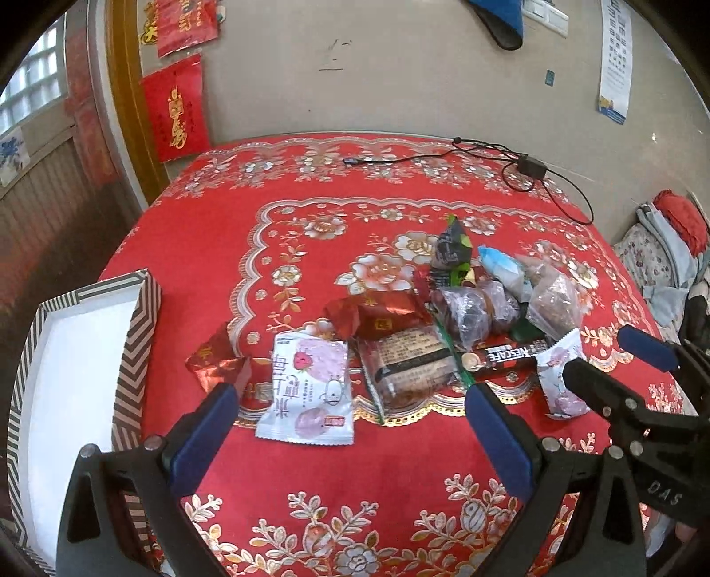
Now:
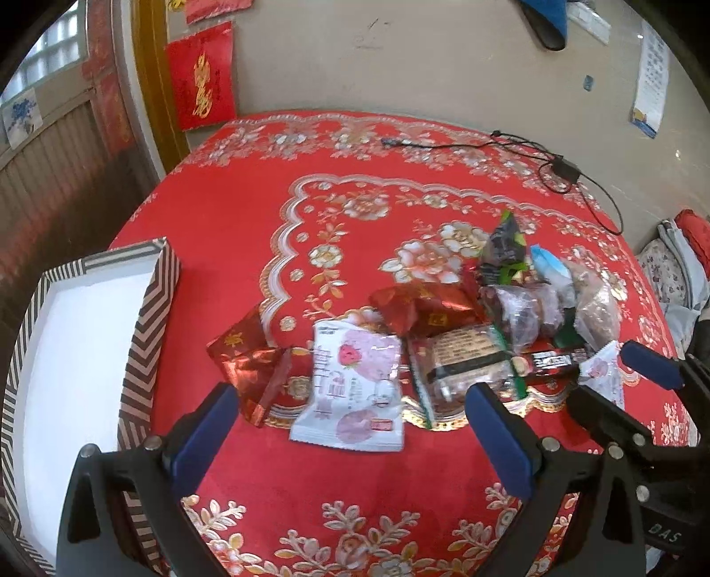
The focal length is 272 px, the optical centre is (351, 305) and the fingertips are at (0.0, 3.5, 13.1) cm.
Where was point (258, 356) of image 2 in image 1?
[223, 365]
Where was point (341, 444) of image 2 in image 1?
[299, 439]
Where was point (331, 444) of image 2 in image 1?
[291, 439]
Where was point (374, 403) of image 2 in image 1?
[325, 401]
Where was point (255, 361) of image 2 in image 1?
[221, 369]
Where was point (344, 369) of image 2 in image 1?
[298, 373]
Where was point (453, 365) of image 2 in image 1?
[396, 363]
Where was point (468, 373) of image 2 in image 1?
[412, 370]
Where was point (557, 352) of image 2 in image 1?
[513, 345]
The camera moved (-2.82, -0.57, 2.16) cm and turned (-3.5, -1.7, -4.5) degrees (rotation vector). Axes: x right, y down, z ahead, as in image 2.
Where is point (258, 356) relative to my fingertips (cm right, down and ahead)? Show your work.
Same point in image 1: (223, 365)
Lens distortion: too large to triangulate
Depth by eye ≈ 13.9 cm
Right of the camera ≈ -5.0 cm
Down from the camera ≈ 2.7 cm
Offset = (right, down, depth) - fingertips = (-5.0, 2.7, 13.9) - (0.0, 3.5, 13.1) = (-5.0, -0.8, 0.8) cm
Between the fingers? maybe
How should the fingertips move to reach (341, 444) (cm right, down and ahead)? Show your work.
Same point in image 1: (299, 439)
Lens distortion: too large to triangulate
Depth by eye ≈ 13.9 cm
Right of the camera ≈ -0.5 cm
Down from the camera ≈ 7.8 cm
Offset = (right, down, depth) - fingertips = (-0.5, 7.8, 13.9) - (0.0, 3.5, 13.1) = (-0.5, 4.3, 0.8) cm
Between the fingers? no
